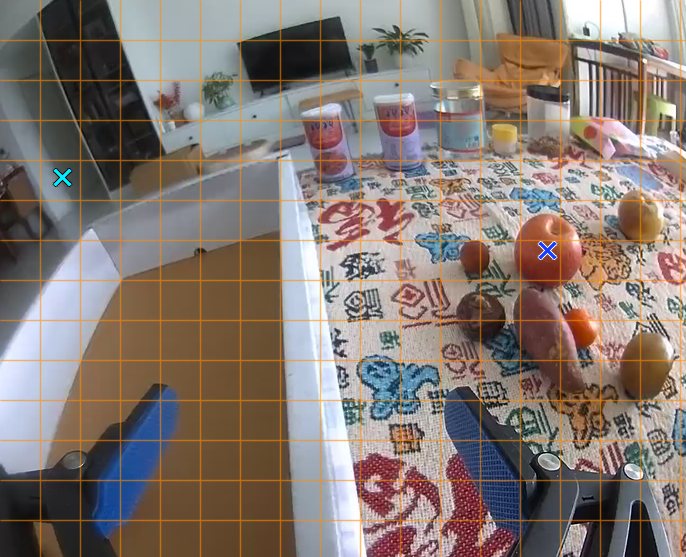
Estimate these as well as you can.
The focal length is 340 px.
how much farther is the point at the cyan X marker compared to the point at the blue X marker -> 282.3 cm
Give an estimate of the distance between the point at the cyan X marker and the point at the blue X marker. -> 477.0 cm
